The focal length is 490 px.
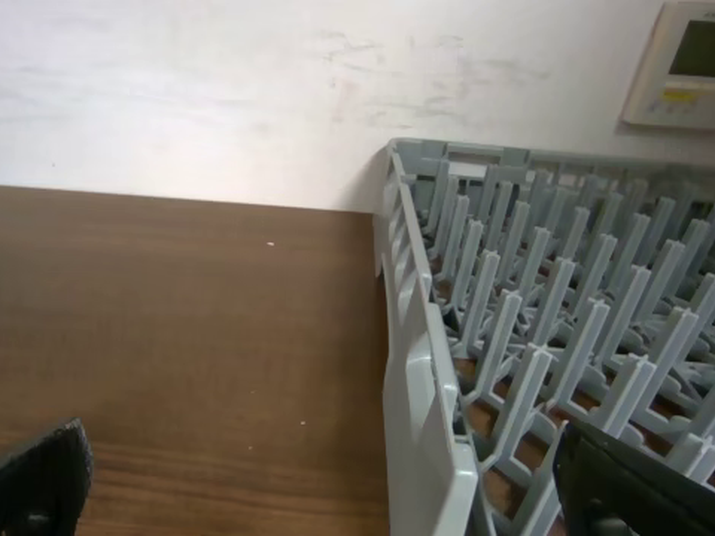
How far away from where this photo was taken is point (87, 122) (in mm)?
555

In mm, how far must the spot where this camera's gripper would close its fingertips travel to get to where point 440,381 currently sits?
132

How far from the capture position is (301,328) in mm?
410

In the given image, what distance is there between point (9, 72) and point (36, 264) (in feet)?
0.831

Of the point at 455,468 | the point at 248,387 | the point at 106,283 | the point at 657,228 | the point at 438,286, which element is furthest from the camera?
the point at 657,228

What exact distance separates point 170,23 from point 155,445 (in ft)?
1.464

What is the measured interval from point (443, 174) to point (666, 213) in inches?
9.46

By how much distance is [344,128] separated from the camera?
0.579 m

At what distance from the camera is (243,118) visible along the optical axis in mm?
565

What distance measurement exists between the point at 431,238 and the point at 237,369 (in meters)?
0.303

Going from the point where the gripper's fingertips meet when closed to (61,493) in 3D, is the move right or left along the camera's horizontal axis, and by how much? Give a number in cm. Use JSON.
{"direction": "left", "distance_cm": 4.4}

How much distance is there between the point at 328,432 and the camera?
1.042 feet

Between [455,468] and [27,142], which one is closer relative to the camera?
[455,468]

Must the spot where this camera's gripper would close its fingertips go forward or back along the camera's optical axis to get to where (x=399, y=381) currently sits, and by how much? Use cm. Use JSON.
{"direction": "forward", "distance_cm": 20.5}

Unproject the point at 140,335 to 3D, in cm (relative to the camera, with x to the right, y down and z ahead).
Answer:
(-17.4, 5.5, 37.4)

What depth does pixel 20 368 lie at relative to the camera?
1.073ft

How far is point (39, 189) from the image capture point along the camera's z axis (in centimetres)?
58.7

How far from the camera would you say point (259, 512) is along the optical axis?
0.861 feet

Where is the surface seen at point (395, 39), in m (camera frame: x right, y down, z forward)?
(0.041, -0.252, 0.535)

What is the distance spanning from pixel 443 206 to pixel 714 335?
0.927 ft

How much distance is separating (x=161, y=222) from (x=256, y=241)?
12.1cm

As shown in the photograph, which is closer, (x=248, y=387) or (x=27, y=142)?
(x=248, y=387)

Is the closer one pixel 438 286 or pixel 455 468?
pixel 455 468

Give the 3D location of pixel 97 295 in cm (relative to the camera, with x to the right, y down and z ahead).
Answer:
(-23.2, 2.5, 41.2)

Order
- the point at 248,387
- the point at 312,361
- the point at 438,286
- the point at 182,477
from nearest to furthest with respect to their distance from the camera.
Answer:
the point at 182,477
the point at 248,387
the point at 312,361
the point at 438,286

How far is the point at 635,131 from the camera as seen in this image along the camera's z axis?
60.5cm

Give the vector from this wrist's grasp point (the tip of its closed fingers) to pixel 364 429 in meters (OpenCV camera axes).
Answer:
(0.012, 0.073, 0.230)
